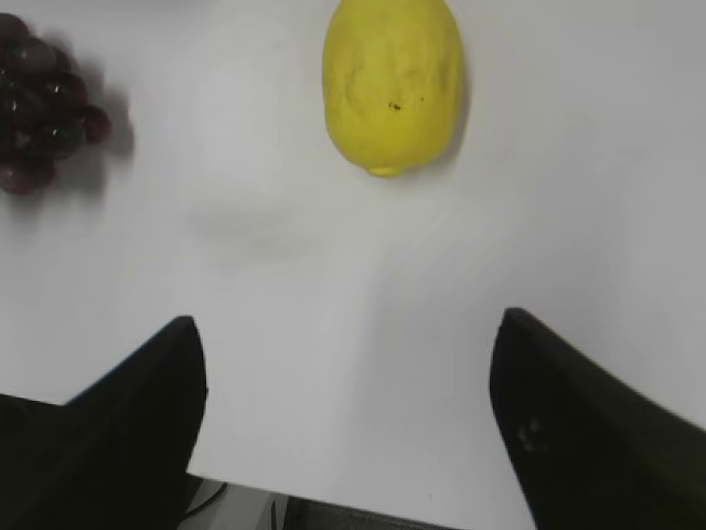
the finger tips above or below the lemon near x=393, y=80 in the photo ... below
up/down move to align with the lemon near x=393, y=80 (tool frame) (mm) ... up: 43
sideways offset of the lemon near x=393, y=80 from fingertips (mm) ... right: 20
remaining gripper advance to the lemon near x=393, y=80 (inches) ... 5
